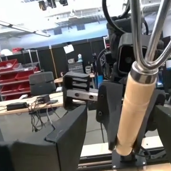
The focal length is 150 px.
(1) Say how far the tool tip is from the wooden-handled hand fork at (133, 109). Tell me briefly.
Solution: Looks like 1.0 cm.
